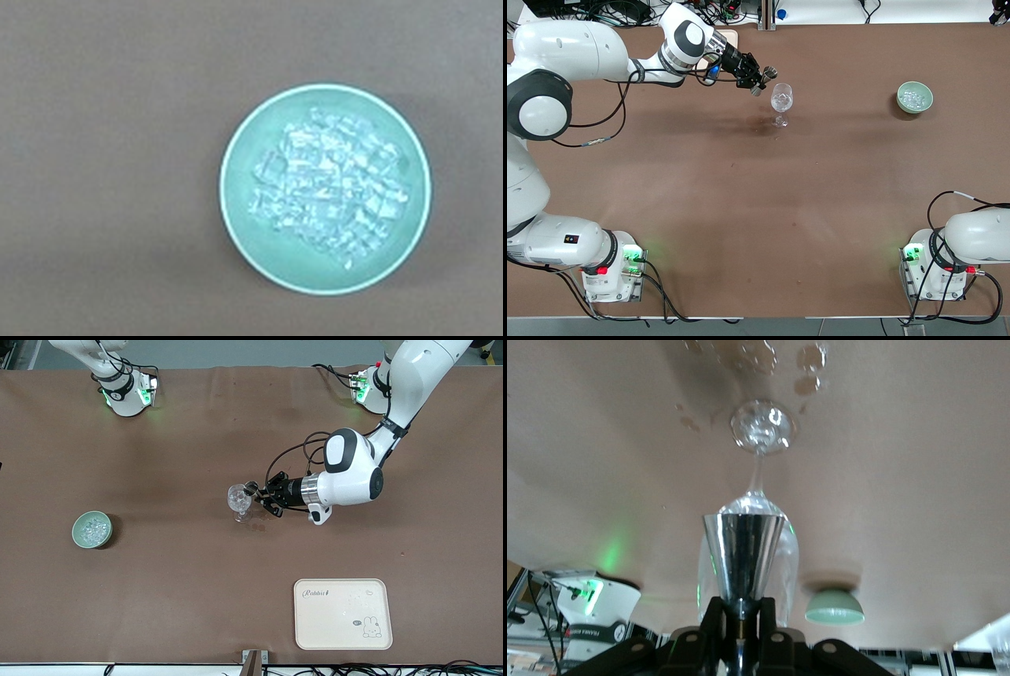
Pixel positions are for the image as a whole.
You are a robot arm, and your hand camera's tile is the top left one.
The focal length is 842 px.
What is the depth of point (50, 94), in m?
0.584
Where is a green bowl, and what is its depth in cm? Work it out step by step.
Position in the image: (319, 189)
Edges: (219, 191), (432, 191)
Size in the image = 432 - 219 = 213 px
Actual size ~ 13.9 cm
Distance from the camera = focal length * actual size / size in the image = 842 * 13.9 / 213 = 54.9 cm
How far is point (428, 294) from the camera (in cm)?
59.6
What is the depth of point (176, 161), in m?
0.588
